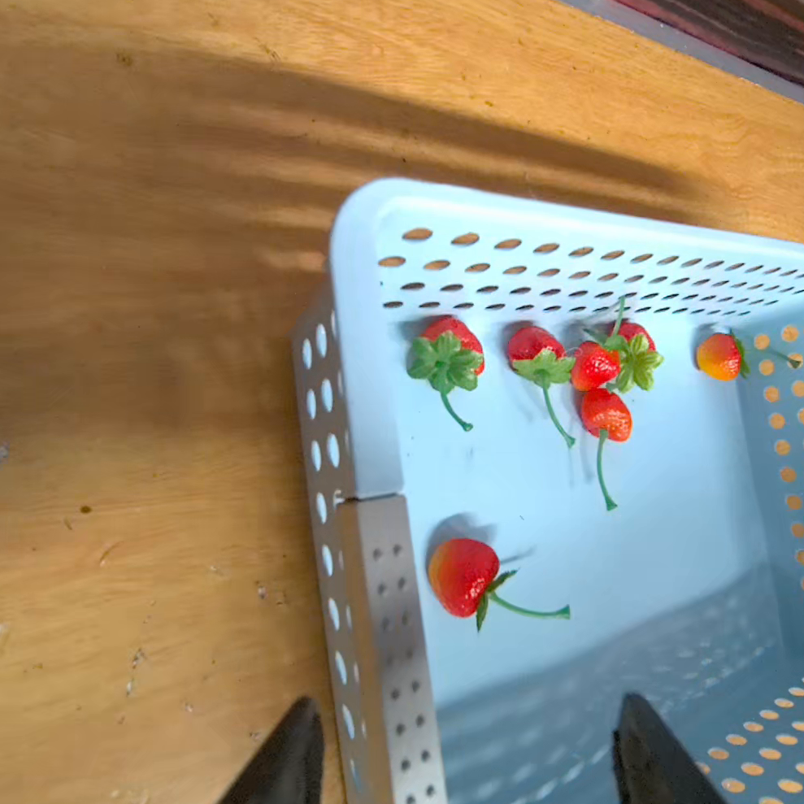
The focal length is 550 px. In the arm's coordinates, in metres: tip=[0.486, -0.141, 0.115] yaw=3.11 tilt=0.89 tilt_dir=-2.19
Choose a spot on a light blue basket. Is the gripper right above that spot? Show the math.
Light blue basket: pixel (385, 593)
Where the gripper would land: (399, 694)
Error right in the picture: about -0.005 m
Error up in the picture: about 0.018 m
Picture right, in the arm's axes = (cos(yaw), sin(yaw)) = (cos(3.11), sin(3.11)) = (-1.000, 0.032)
Picture up, in the arm's axes = (-sin(yaw), cos(yaw)) = (-0.032, -1.000)
Move = error right * picture right + error up * picture up = -0.005 * (-1.000, 0.032) + 0.018 * (-0.032, -1.000) = (0.004, -0.018) m
New position = tip + move = (0.486, -0.141) + (0.004, -0.018) = (0.490, -0.159) m
Length of the move = sqrt(0.004^2 + (-0.018)^2) = 0.018 m
Lined up (within 0.02 m)? 0.018 < 0.02, so yes
